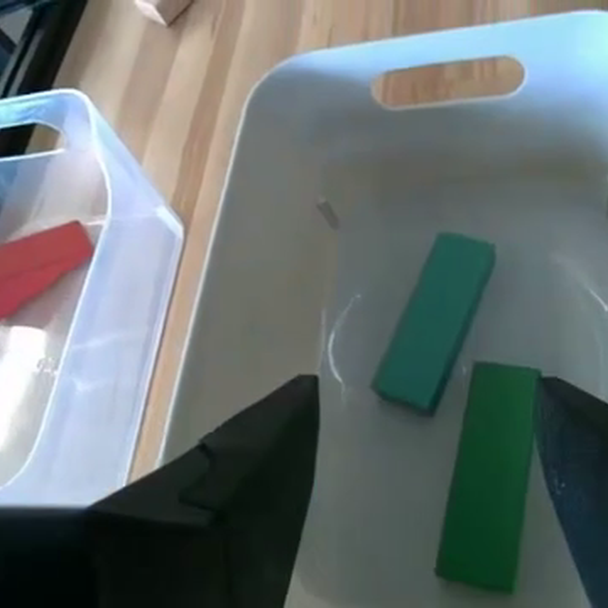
Would the green bar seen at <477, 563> have to move left to line up with the gripper?
A. Yes
B. No
Answer: A
Looking at this shot, are the fingertips on the left side of the red block seen at <12, 271>?
A. Yes
B. No
Answer: B
To land on the red block seen at <12, 271>, should the green bar move up or down on screen?
A. down
B. up
Answer: B
To be at the red block seen at <12, 271>, must the green bar go farther from the camera or closer to it?
A. closer
B. farther
Answer: B
